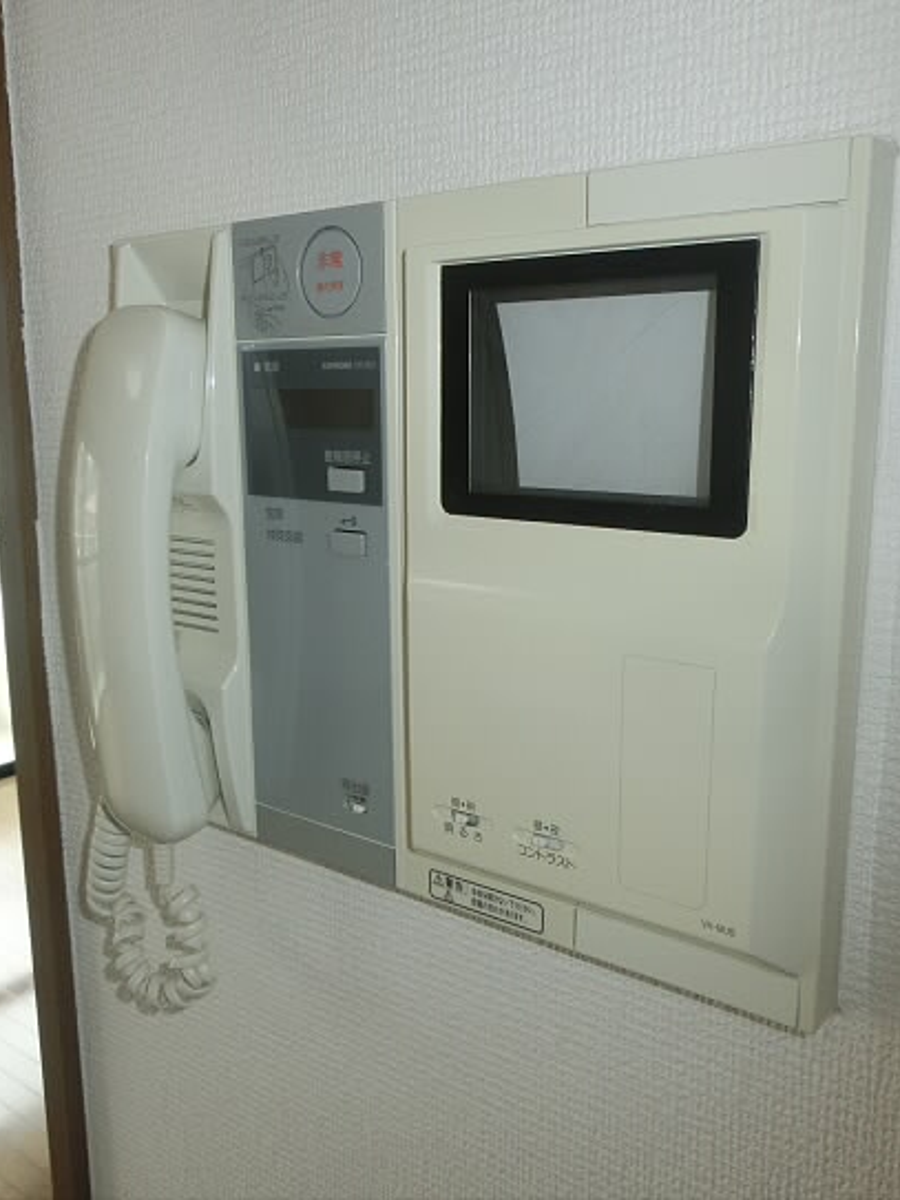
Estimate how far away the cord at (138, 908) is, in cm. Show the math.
Edges: (95, 803), (178, 1013)
Real span ≈ 9.5 cm
Apparent span = √((178 − 95)² + (1013 − 803)²) = 226 px
Focal length ≈ 1110 px
Depth = focal length × real span / apparent span = 1110 × 9.5 / 226 = 46.7 cm
